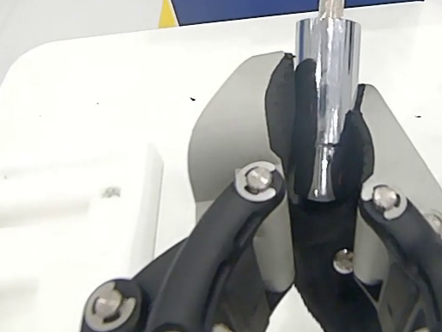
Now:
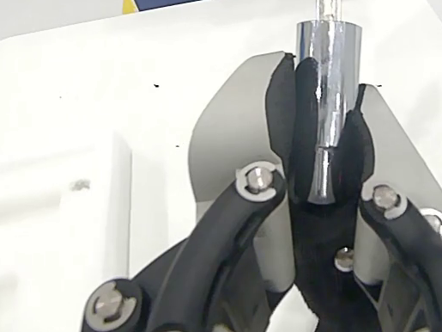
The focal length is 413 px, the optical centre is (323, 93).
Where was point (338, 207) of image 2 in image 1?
moved
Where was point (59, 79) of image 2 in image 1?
[98, 85]
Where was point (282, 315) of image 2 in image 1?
out of view
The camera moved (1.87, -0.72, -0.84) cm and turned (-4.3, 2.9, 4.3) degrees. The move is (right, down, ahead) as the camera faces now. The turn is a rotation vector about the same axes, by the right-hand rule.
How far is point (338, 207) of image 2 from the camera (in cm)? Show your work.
In image 1: it moved, so can't triangulate
Depth ~ 10.8 cm
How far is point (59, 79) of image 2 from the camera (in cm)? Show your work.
In image 1: (98, 85)
Lens distortion: too large to triangulate
Depth ~ 48.4 cm
